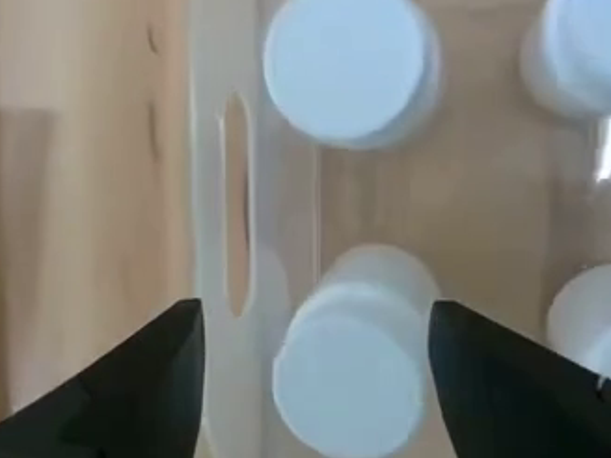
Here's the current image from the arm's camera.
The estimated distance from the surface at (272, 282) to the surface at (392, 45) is 115 mm.
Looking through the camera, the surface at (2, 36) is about 236 mm away.
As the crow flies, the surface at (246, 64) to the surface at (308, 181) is 48 mm.
